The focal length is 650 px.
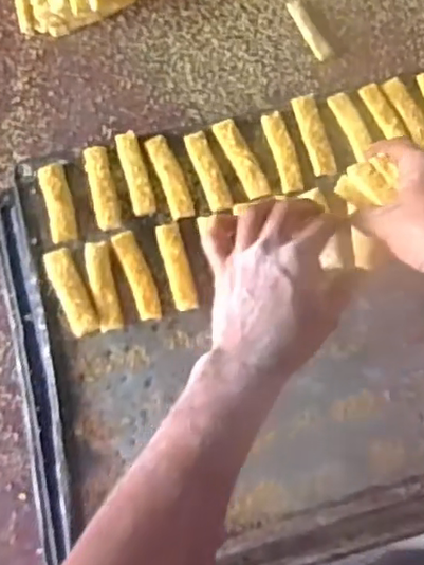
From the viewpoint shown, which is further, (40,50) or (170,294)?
(40,50)

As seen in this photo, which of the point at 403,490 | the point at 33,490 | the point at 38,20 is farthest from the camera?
the point at 38,20

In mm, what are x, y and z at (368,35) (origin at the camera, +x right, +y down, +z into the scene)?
(148, -233, 580)

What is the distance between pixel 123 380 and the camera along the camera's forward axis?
51.1cm

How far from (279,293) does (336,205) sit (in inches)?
5.51

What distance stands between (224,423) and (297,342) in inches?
2.79

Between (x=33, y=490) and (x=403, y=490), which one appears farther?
(x=33, y=490)

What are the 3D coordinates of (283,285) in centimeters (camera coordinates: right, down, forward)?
(4.9, 0.1, 42.8)

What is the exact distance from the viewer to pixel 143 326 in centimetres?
51.9

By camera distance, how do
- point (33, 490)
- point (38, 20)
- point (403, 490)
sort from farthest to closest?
1. point (38, 20)
2. point (33, 490)
3. point (403, 490)

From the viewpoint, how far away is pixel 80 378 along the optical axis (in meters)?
0.512

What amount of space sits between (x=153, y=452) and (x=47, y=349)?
15.6 cm

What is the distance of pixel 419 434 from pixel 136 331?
22.6 centimetres

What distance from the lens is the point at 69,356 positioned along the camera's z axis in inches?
20.28

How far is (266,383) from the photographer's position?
414 mm

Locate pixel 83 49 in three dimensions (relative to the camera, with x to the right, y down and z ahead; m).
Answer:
(-0.120, -0.221, 0.606)

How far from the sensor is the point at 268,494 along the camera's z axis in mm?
480

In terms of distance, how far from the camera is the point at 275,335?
1.385 feet

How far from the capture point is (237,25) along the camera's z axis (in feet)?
1.958

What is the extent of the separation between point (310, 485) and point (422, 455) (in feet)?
0.276

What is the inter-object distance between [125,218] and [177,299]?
0.080 metres

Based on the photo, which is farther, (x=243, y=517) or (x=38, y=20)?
(x=38, y=20)

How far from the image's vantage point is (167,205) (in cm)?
53.5
